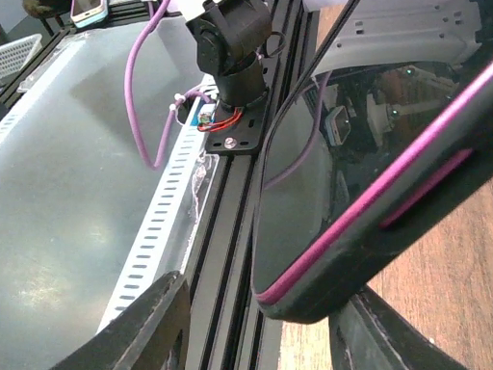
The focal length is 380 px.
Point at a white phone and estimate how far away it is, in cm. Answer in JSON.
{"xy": [89, 4], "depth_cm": 86.0}
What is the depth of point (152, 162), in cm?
48.5
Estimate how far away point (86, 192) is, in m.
0.481
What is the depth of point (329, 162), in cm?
8.0
